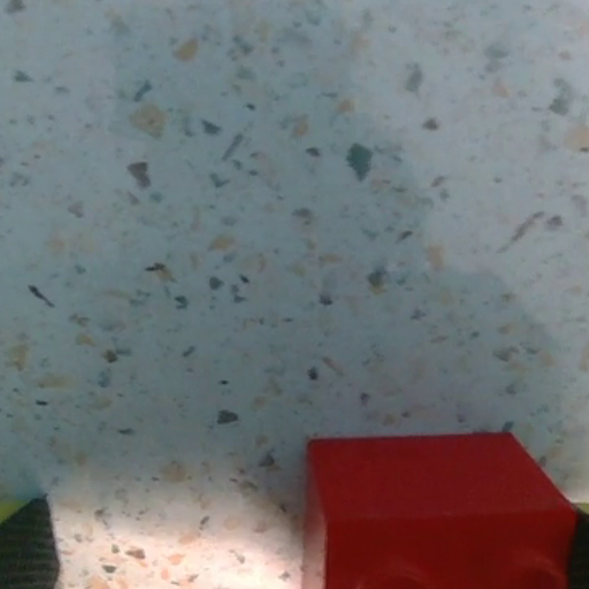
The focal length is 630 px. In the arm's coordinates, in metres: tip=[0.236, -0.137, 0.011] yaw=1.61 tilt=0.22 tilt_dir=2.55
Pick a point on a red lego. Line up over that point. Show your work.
Red lego: at (439, 536)
Where the gripper would land: (295, 533)
Error right in the picture: about 0.016 m
Error up in the picture: about 0.010 m
Picture right, in the arm's axes = (cos(yaw), sin(yaw)) = (cos(1.61), sin(1.61)) = (-0.039, 0.999)
Picture up, in the arm's axes = (-sin(yaw), cos(yaw)) = (-0.999, -0.039)
Move = error right * picture right + error up * picture up = 0.016 * (-0.039, 0.999) + 0.010 * (-0.999, -0.039) = (-0.011, 0.016) m
Target = tip + move = (0.236, -0.137) + (-0.011, 0.016) = (0.225, -0.121) m
Distance to move = sqrt((-0.011)^2 + 0.016^2) = 0.019 m
Lined up before the move (within 0.02 m)? 0.019 < 0.02, so yes
